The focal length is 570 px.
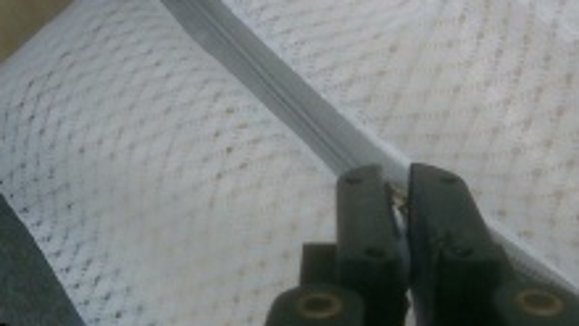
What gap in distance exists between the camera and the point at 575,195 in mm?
133

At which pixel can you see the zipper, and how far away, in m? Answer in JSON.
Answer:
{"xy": [235, 56], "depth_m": 0.187}

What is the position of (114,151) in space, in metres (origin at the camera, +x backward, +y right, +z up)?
(-0.187, -0.055, 0.004)

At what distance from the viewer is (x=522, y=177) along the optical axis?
0.456 ft

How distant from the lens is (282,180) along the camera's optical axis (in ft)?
0.542

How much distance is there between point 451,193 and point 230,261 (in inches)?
3.52

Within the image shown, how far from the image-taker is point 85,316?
0.176 m

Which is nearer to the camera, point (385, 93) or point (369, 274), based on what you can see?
point (369, 274)

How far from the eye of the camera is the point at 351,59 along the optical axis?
16.8 cm

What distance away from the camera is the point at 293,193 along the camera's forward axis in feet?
0.535

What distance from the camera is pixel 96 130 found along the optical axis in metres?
0.191

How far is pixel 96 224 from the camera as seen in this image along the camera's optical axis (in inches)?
7.30

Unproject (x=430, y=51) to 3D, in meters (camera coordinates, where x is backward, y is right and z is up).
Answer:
(-0.158, 0.040, 0.031)

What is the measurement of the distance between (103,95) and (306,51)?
0.229 ft

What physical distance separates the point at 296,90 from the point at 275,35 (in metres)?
0.021

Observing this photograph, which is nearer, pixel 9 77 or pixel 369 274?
pixel 369 274

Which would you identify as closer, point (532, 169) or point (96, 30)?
point (532, 169)

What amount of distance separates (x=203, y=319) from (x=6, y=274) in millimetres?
1085
